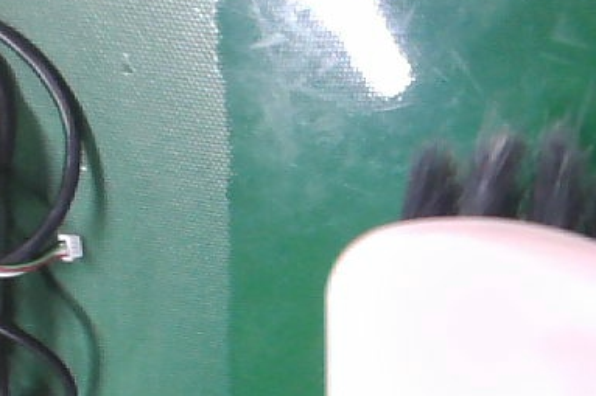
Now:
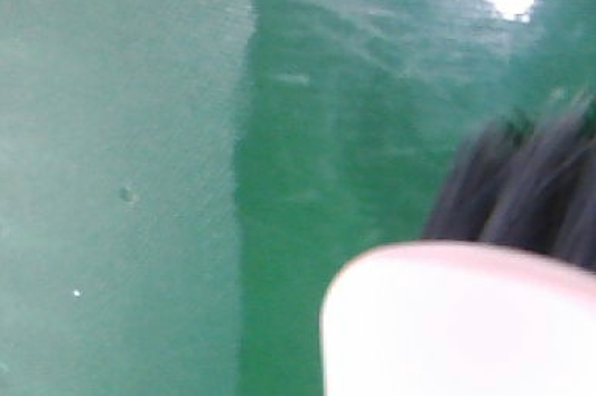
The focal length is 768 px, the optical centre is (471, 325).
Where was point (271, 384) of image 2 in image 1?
[255, 223]
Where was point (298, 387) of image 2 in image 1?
[277, 220]
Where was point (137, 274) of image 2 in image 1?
[135, 147]
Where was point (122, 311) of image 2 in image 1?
[123, 184]
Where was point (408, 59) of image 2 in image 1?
out of view
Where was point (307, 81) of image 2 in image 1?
out of view
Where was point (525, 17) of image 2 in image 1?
out of view
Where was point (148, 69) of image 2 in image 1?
out of view
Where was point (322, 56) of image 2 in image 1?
out of view
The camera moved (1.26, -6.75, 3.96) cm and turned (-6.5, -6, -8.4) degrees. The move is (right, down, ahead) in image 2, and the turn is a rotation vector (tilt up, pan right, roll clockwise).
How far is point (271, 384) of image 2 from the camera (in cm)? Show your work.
Same point in image 1: (255, 223)
Lens distortion: small
Corrected for the turn = (255, 223) rotated by (6.5, 6, 8.4) degrees = (359, 111)
Disparity in y = 111 - 384 = -273 px
Pixels from centre = 111 - 325 = -214 px
Depth = (focal length × move down - pixels from centre × move ahead) / disparity = (768 × (-6.75) - (-214) × 3.96) / (-273) = (-5184 - (-847.44)) / (-273) = -4336.56 / (-273) = 15.9 cm
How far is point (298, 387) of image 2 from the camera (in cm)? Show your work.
Same point in image 1: (277, 220)
Lens distortion: small
Corrected for the turn = (277, 220) rotated by (6.5, 6, 8.4) degrees = (381, 111)
Disparity in y = 111 - 387 = -276 px
Pixels from centre = 111 - 325 = -214 px
Depth = (focal length × move down - pixels from centre × move ahead) / disparity = (768 × (-6.75) - (-214) × 3.96) / (-276) = (-5184 - (-847.44)) / (-276) = -4336.56 / (-276) = 15.7 cm
